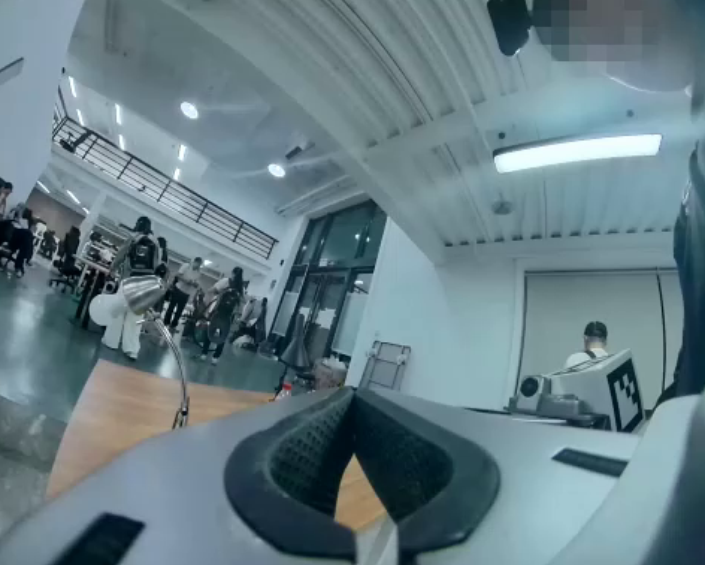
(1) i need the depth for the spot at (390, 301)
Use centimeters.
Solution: Maybe 357.8 cm.
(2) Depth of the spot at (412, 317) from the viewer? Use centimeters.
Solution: Estimated at 322.8 cm.
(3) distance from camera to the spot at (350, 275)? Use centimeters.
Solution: 485.7 cm or so.
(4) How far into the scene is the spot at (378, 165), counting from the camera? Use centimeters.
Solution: I'd estimate 197.8 cm.
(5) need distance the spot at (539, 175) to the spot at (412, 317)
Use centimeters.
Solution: It's about 236.1 cm.
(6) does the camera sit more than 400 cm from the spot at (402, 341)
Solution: No.
